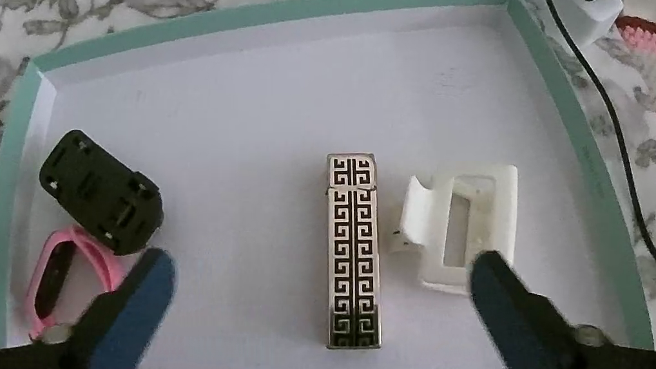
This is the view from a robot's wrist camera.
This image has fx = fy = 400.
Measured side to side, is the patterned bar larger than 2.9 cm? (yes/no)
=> No
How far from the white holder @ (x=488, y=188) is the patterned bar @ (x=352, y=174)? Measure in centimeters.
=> 5.5 cm
